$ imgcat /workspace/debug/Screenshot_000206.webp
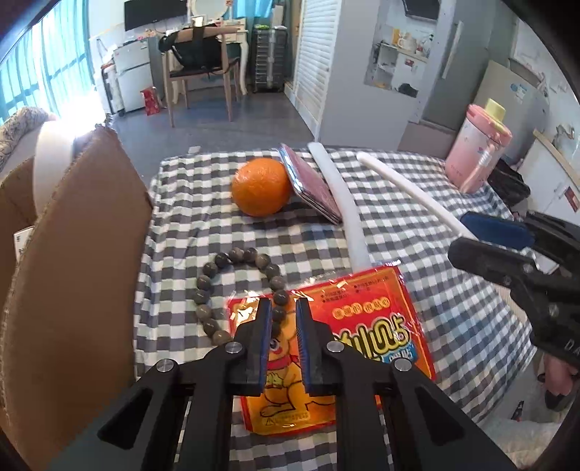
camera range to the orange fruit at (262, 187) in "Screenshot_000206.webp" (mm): 177
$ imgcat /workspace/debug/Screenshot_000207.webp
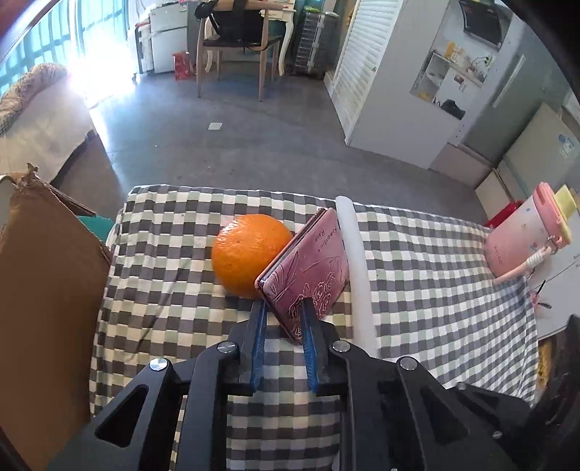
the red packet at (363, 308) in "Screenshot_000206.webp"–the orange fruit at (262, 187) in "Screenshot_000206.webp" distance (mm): 122
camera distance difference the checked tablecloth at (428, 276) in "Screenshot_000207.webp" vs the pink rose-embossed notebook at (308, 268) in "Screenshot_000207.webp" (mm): 54
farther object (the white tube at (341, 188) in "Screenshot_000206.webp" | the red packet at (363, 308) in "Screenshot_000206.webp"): white tube
